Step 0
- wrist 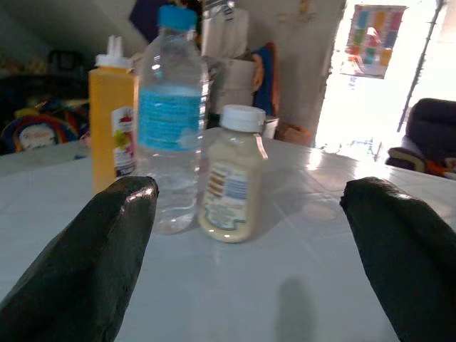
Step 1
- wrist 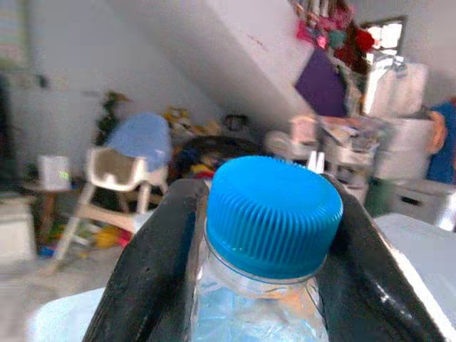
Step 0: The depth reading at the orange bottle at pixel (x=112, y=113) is 30.8cm.
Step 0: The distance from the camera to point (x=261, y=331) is 19.7cm.
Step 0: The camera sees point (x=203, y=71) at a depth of 25.8cm.
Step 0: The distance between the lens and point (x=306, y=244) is 30.9cm.
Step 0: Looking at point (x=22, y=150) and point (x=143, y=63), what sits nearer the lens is point (x=143, y=63).
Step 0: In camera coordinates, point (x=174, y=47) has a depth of 24.1cm.
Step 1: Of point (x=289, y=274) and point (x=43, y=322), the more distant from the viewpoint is point (x=43, y=322).
